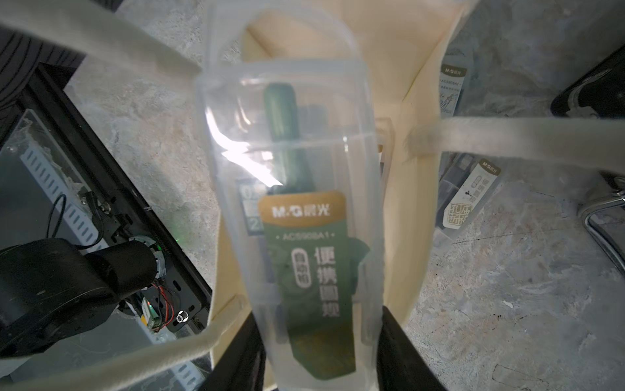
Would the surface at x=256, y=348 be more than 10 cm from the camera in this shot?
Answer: no
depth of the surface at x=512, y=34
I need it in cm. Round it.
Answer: 23 cm or so.
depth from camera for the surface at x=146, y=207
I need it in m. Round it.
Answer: 0.33 m.
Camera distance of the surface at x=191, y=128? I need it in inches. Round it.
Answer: Approximately 12 in.
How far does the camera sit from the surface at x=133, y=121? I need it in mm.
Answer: The depth is 326 mm.
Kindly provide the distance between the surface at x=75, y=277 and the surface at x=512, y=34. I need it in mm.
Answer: Somewhere around 504 mm.
